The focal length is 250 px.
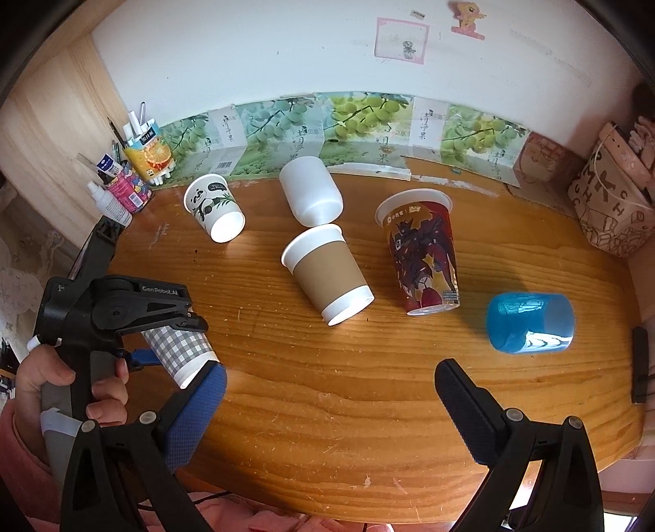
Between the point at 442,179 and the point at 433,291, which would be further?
the point at 442,179

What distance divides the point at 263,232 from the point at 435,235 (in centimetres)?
22.3

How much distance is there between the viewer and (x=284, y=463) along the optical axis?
0.213m

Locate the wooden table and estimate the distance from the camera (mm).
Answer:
(368, 368), 250 mm

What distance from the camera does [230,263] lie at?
0.317 meters

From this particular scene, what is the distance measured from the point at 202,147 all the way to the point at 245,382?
0.488m

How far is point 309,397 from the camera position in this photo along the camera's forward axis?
24.2cm

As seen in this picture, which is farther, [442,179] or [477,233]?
[442,179]

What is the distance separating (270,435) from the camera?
227 mm

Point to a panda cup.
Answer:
(213, 208)

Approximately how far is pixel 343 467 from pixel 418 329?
168mm

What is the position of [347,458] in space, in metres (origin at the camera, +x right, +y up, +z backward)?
(0.016, -0.170, -0.212)

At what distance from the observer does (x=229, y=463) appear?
0.700 feet

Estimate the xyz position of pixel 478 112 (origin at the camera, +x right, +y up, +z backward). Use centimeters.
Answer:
(23.9, 28.7, -28.2)

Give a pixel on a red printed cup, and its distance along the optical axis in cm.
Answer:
[421, 254], 22.5 cm

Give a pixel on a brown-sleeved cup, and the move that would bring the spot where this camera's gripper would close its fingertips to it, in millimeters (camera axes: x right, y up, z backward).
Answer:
(327, 278), offset (-4, 46, -103)

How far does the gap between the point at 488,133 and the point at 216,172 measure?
0.500 metres

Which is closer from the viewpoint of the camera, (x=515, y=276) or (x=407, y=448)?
(x=407, y=448)

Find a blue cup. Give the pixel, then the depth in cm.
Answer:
[528,323], 19.8 cm

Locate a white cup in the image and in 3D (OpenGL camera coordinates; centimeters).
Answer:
[310, 192], at (-2.5, 11.7, -28.9)

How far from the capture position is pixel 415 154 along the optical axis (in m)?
0.380

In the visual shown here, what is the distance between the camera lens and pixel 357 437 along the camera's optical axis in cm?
22.1

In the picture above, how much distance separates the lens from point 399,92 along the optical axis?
296 millimetres
